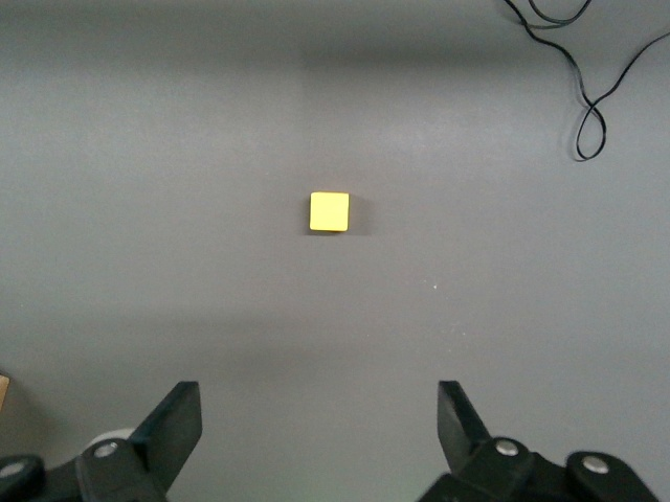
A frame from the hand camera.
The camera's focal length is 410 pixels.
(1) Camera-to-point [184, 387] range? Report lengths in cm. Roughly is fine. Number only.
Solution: 14
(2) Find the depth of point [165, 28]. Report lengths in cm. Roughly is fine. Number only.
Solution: 57
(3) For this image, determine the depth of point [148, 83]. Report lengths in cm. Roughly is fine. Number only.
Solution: 58
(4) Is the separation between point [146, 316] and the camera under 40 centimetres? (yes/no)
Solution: no
